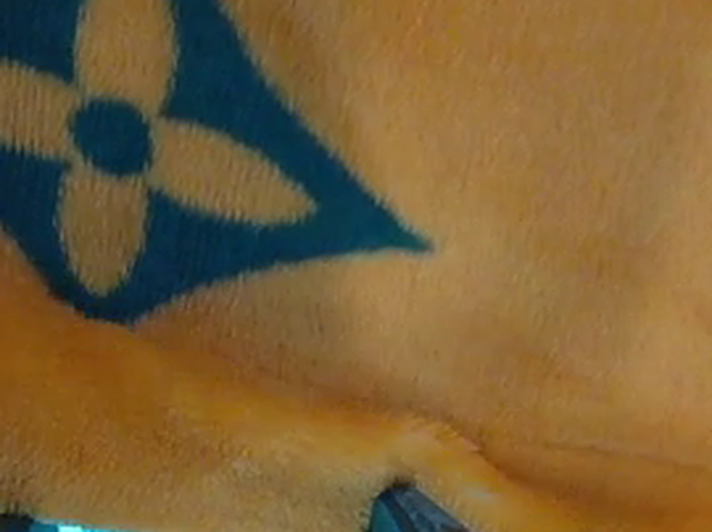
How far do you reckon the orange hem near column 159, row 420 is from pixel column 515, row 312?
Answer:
About 4.9 cm.
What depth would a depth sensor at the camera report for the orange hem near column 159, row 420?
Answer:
About 13.6 cm.
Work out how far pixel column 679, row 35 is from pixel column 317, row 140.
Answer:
About 4.3 cm.
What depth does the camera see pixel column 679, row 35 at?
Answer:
About 12.7 cm.
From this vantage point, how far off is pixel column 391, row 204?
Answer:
About 13.4 cm.
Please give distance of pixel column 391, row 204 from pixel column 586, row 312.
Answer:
About 3.0 cm.
